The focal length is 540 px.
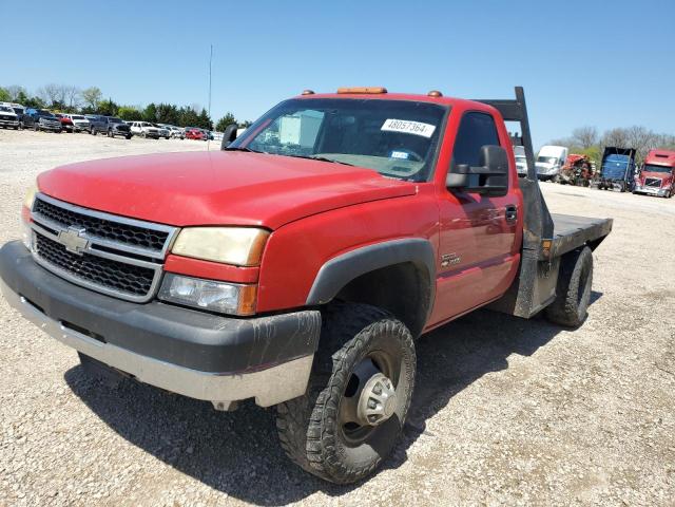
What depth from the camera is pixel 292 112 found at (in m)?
4.00

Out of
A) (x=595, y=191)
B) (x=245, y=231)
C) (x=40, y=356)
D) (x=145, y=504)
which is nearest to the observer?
(x=245, y=231)

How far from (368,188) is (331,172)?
273mm

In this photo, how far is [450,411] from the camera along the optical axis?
11.6ft

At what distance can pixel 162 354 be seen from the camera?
2037mm

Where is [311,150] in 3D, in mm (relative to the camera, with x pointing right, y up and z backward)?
(-170, 675, -3533)

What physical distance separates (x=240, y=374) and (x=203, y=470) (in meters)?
0.97

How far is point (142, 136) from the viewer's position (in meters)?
51.0

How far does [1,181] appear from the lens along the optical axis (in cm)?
1158

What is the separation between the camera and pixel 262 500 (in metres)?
2.54

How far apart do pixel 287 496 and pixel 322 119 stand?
2408 mm

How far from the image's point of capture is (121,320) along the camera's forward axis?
2.12 metres

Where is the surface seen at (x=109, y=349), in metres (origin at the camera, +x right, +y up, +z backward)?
(-0.93, -0.39, -2.19)

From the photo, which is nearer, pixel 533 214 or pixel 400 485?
pixel 400 485

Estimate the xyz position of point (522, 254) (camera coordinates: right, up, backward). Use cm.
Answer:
(148, 0, -430)

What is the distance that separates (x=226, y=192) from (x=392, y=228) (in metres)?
0.87

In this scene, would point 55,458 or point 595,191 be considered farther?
point 595,191

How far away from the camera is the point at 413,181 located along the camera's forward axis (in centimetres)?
310

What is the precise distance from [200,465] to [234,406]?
0.79 metres

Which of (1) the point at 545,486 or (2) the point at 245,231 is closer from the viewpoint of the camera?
(2) the point at 245,231

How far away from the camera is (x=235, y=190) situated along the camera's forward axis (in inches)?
89.8

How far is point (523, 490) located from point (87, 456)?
2230mm

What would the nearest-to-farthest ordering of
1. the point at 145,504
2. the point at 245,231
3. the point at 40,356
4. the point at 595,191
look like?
1. the point at 245,231
2. the point at 145,504
3. the point at 40,356
4. the point at 595,191
